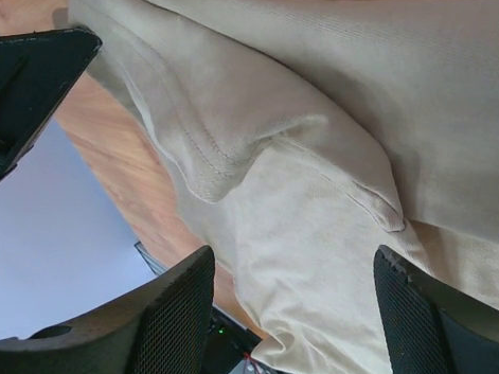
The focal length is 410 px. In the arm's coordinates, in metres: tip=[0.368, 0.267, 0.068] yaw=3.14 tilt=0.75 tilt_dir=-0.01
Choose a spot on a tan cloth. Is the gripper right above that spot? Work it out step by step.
Tan cloth: at (280, 108)
Where the gripper would land: (374, 182)
Offset right in the image ≈ -0.027 m
Offset up in the image ≈ 0.038 m
Image right, in the arm's axes = (cos(yaw), sin(yaw)) = (cos(3.14), sin(3.14)) = (-1.000, 0.002)
Image up, in the arm's axes = (-sin(yaw), cos(yaw)) = (-0.002, -1.000)
Move = offset right × image right + offset up × image up = -0.027 × (-1.000, 0.002) + 0.038 × (-0.002, -1.000) = (0.027, -0.038) m
New position = tip + move = (0.368, 0.267) + (0.027, -0.038) = (0.395, 0.229) m
Distance to move = √(0.027² + (-0.038)²) = 0.047 m
Lined up (within 0.02 m)? 0.047 ≥ 0.02, so no
